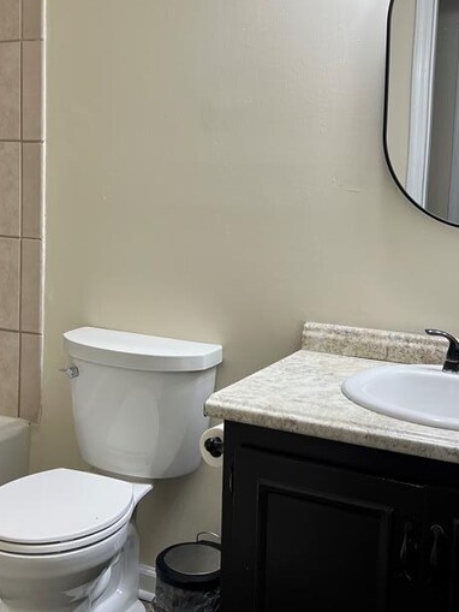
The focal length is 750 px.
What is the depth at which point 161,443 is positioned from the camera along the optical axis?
2.00m

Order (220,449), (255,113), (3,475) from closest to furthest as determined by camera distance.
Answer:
(220,449)
(255,113)
(3,475)

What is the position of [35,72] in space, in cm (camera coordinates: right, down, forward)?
(-59, -70, 221)

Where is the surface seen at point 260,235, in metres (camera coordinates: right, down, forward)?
(0.08, -0.19, 1.99)

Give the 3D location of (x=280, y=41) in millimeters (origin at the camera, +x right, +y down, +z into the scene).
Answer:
(130, -673, 1895)

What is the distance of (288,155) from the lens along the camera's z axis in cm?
193

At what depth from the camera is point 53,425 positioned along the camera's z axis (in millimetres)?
2360

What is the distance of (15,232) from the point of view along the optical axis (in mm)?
2325

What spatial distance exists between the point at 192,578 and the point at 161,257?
0.85 m

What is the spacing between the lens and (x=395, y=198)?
72.1 inches

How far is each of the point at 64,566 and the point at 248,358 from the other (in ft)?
2.34

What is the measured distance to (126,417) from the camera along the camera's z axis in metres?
2.00

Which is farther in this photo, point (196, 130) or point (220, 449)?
point (196, 130)

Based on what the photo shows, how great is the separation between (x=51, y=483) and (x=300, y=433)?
0.77 meters

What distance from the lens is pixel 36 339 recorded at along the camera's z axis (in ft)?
7.68

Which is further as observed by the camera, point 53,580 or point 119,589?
point 119,589

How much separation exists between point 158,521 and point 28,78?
54.3 inches

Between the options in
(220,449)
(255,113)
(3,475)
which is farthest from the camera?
(3,475)

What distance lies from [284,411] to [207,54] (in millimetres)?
1041

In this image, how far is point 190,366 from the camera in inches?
76.9

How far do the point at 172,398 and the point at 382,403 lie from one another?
25.9 inches

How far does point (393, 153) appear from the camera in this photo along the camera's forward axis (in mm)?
1810

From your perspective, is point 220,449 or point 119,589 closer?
point 220,449
